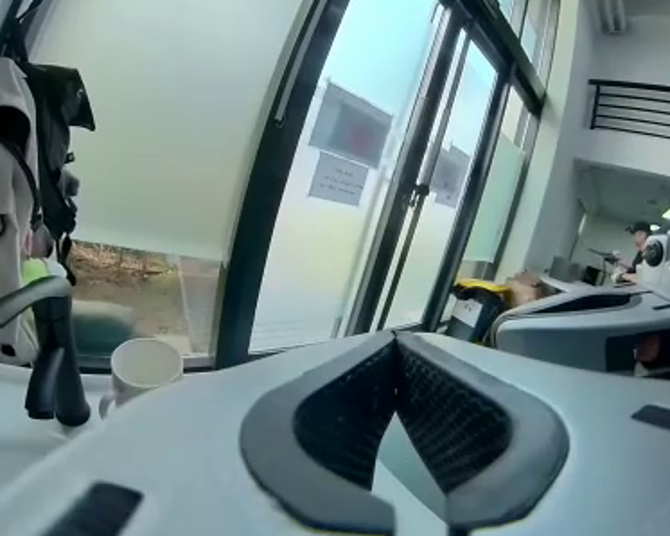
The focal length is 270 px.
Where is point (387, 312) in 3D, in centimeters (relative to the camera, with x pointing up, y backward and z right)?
(-29.1, -176.4, 32.8)

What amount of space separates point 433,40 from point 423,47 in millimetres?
115

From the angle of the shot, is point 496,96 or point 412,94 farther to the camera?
point 496,96

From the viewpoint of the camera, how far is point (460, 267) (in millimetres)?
2238

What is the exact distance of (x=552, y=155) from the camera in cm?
200.0

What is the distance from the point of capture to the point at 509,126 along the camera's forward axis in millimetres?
1931

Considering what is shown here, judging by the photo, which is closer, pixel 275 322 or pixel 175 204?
pixel 175 204

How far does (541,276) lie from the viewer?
2.133 m

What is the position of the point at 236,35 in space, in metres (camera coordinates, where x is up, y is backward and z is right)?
(0.827, -0.774, -0.418)

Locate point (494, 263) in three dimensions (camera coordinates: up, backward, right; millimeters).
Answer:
(-15, -2565, 1662)

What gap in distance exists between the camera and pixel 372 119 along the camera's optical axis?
1194 millimetres

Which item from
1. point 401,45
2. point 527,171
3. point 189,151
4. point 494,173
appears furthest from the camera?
point 527,171

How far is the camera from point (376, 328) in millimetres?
1802

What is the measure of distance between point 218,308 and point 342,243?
66.6 cm

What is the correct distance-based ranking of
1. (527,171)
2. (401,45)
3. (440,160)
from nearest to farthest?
1. (401,45)
2. (440,160)
3. (527,171)

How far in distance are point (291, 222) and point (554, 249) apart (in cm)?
351.3

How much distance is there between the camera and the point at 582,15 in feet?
4.862

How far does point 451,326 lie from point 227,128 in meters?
2.171

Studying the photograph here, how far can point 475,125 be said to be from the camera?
161.5 centimetres

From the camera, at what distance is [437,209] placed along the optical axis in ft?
5.657

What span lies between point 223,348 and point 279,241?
1.766ft

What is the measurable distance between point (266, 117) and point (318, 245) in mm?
655

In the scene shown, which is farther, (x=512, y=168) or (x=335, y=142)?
(x=512, y=168)
